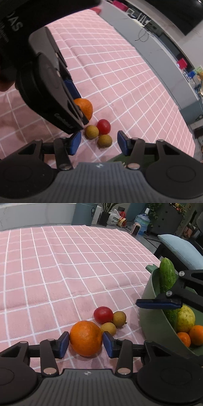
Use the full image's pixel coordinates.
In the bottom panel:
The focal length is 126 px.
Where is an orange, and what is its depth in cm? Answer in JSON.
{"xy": [85, 338], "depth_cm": 14.0}
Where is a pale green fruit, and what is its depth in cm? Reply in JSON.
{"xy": [185, 318], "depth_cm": 19.9}
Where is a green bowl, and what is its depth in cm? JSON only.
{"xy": [151, 323], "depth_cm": 17.1}
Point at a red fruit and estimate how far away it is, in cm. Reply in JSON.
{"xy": [102, 314], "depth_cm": 19.3}
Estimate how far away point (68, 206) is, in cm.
119.2
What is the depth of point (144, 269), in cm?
35.7
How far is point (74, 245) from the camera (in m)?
0.331
